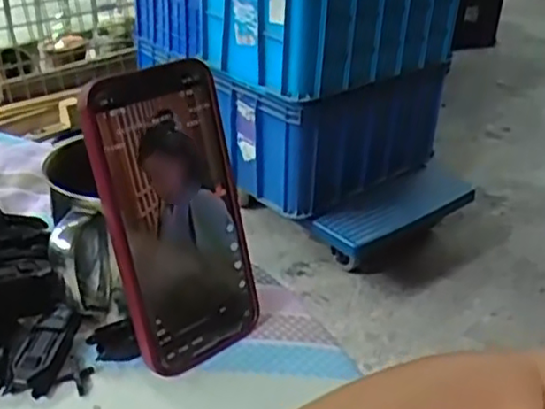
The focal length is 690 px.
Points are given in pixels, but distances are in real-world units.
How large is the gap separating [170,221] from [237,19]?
1.454 m

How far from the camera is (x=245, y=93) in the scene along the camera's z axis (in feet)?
5.824

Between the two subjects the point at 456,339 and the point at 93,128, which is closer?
the point at 93,128

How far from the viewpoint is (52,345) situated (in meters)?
0.375

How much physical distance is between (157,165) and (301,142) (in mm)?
1334

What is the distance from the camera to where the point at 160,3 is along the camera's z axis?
8.284ft

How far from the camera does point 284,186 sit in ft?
5.920

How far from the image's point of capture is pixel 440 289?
5.902 feet

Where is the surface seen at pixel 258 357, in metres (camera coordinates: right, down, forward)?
(-0.008, 0.087, 0.390)

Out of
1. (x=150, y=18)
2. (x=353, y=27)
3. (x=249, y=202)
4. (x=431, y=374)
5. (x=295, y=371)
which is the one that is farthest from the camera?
(x=150, y=18)

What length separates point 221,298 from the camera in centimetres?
39.1

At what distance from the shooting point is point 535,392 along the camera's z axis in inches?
11.96

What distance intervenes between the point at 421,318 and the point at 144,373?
1.419 m

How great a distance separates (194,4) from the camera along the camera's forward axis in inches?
90.04

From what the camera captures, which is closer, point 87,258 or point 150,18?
point 87,258

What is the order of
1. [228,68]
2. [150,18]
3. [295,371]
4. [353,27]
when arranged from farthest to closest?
1. [150,18]
2. [228,68]
3. [353,27]
4. [295,371]

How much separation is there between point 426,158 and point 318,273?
20.75 inches

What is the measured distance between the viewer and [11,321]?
39.5 cm

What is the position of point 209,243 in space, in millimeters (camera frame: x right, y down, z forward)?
(-35, 21, 379)

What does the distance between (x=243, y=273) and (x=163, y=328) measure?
0.193 feet

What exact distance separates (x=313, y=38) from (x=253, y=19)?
184 millimetres

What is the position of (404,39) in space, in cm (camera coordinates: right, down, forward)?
(34.0, -42.4, 176.3)

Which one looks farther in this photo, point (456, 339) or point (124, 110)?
point (456, 339)
